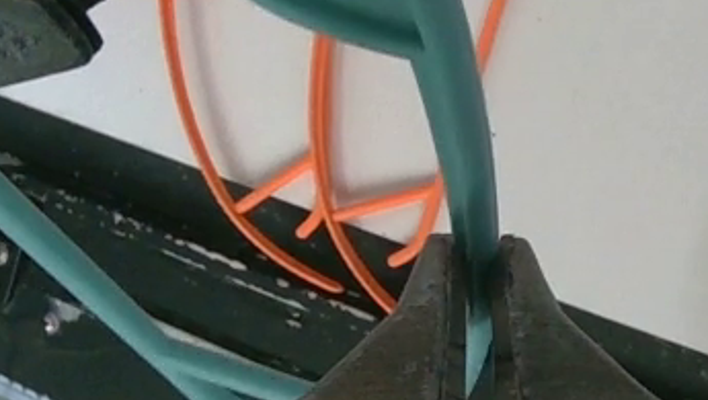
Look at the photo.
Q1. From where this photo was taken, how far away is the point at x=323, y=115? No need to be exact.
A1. It's 19 in away.

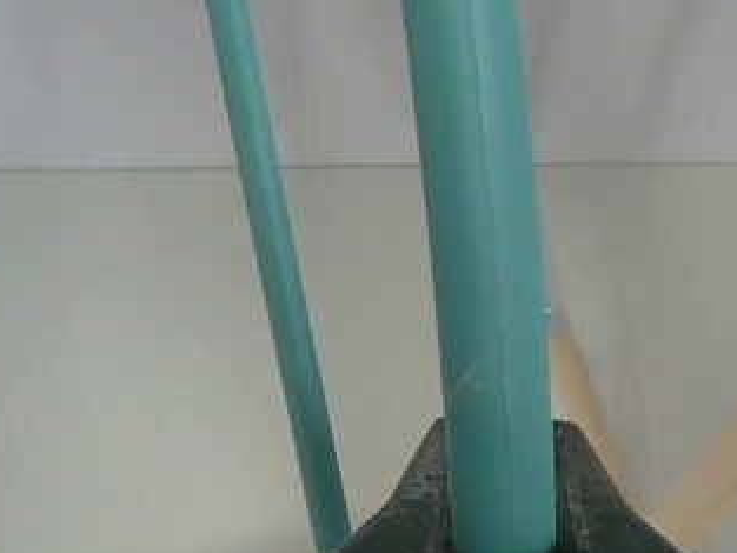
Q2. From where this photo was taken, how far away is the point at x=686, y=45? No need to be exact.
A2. It's 22 in away.

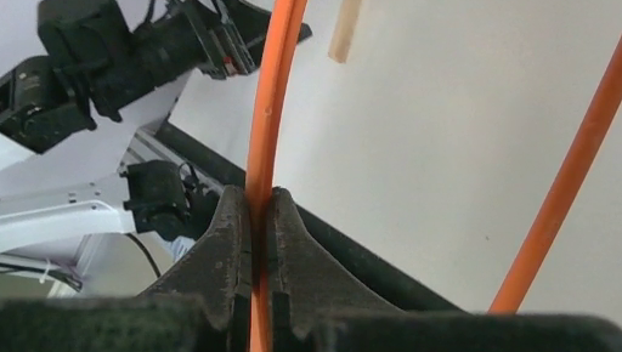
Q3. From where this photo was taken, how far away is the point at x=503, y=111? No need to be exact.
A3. It's 21 in away.

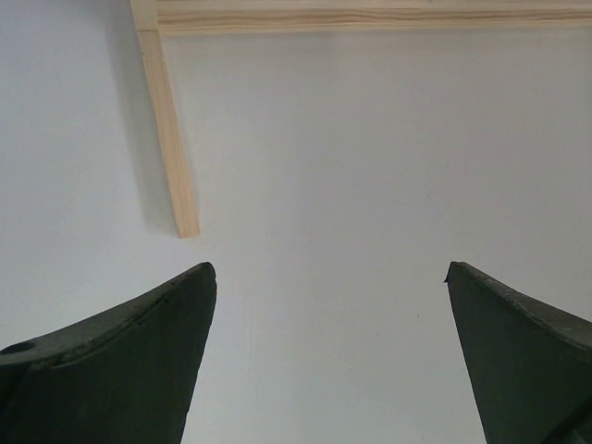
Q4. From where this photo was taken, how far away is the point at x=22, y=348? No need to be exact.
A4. It's 3 in away.

